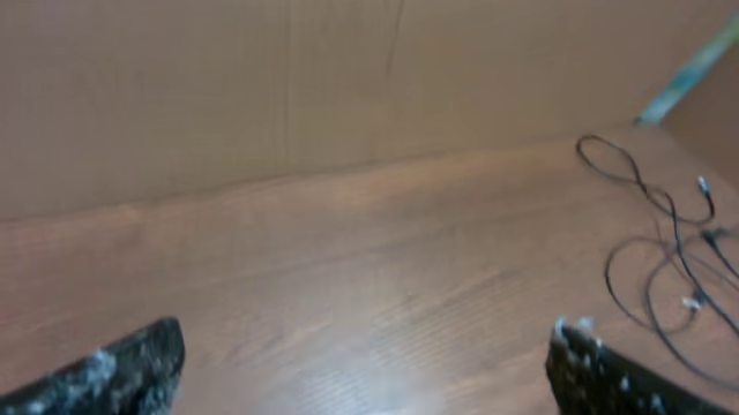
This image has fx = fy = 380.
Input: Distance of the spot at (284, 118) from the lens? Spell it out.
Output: fifty-four centimetres
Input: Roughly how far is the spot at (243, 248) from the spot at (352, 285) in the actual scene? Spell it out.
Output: sixteen centimetres
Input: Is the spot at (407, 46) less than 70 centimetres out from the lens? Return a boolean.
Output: true
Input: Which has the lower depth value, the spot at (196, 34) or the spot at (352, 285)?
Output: the spot at (196, 34)
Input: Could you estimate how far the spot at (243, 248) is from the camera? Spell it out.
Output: fifty-two centimetres
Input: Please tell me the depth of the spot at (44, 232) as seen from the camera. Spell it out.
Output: fifty centimetres
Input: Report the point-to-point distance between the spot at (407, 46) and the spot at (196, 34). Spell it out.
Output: twenty-seven centimetres
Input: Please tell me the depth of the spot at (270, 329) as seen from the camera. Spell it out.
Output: forty-six centimetres
